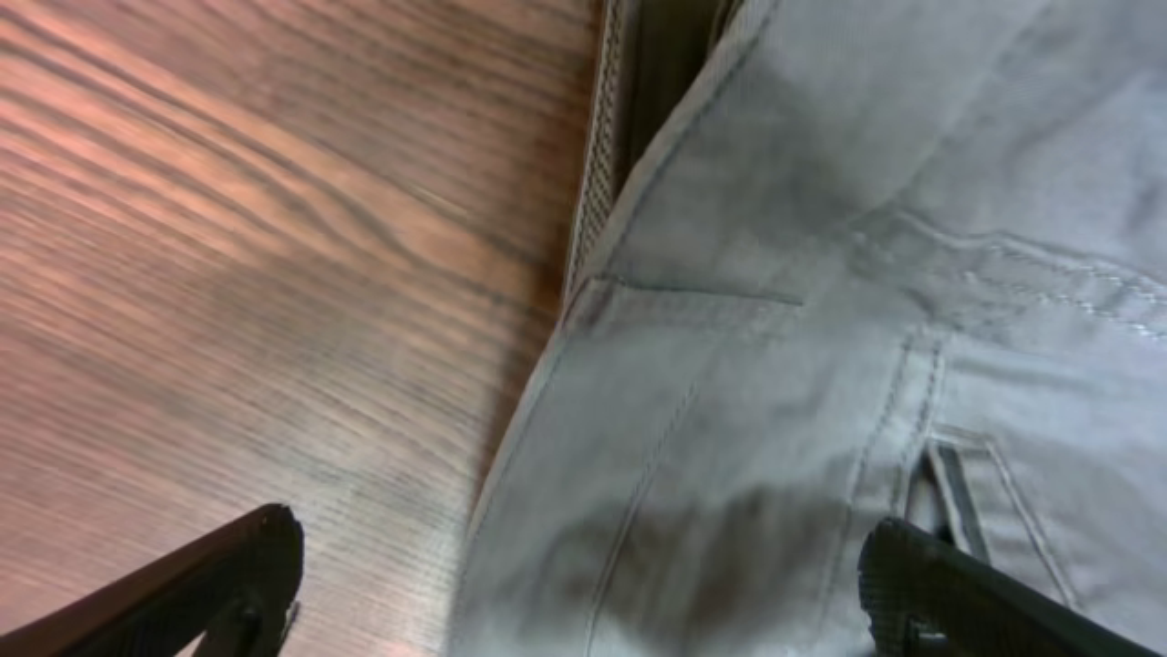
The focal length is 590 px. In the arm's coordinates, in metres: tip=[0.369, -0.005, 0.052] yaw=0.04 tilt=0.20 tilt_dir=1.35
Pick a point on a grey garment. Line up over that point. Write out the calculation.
Grey garment: at (865, 316)
Spot straight below the gripper: (570, 399)
Offset right in the picture ≈ 0.076 m
Offset up in the picture ≈ 0.022 m
Picture right, in the arm's axes = (cos(yaw), sin(yaw)) = (cos(0.04), sin(0.04)) = (0.999, 0.040)
Picture up, in the arm's axes = (-sin(yaw), cos(yaw)) = (-0.040, 0.999)
Move = offset right × picture right + offset up × picture up = 0.076 × (0.999, 0.040) + 0.022 × (-0.040, 0.999) = (0.075, 0.025) m
New position = tip + move = (0.369, -0.005) + (0.075, 0.025) = (0.444, 0.020) m
Length of the move = √(0.075² + 0.025²) = 0.079 m
Lined up before the move (within 0.02 m)? 0.079 ≥ 0.02, so no
